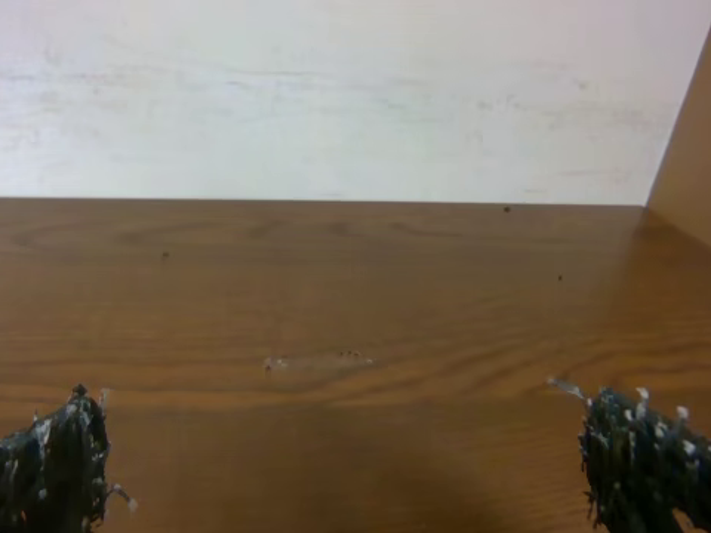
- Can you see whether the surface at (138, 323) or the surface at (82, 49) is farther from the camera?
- the surface at (82, 49)
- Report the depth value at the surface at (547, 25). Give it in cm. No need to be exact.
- about 55 cm
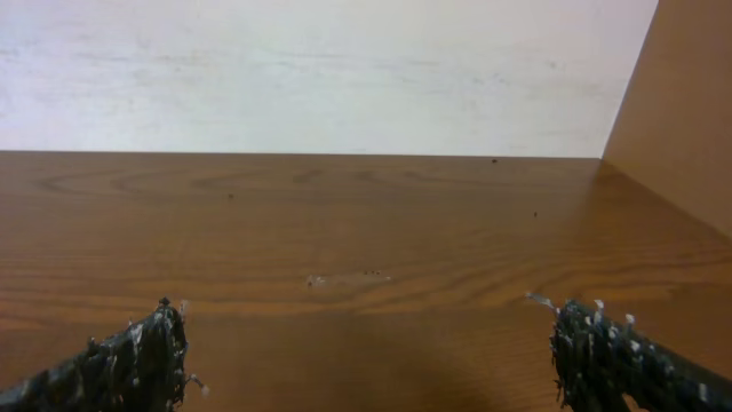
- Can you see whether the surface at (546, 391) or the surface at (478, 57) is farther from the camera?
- the surface at (478, 57)
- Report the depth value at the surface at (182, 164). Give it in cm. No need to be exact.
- about 55 cm
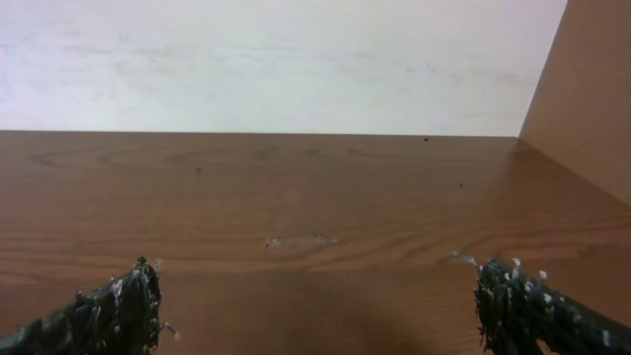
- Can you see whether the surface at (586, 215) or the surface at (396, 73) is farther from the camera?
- the surface at (396, 73)
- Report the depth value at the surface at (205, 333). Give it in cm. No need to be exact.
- about 26 cm
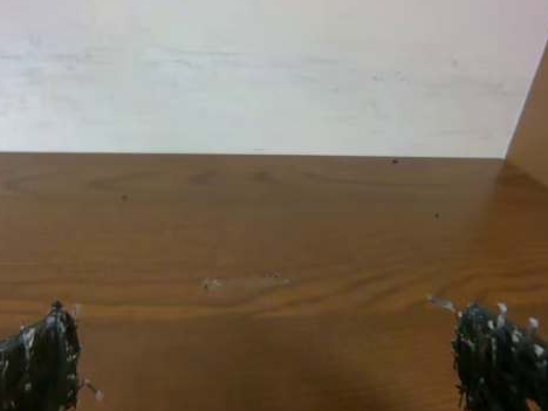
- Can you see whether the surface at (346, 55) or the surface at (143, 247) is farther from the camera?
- the surface at (346, 55)
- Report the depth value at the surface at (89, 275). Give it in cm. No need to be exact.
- about 35 cm
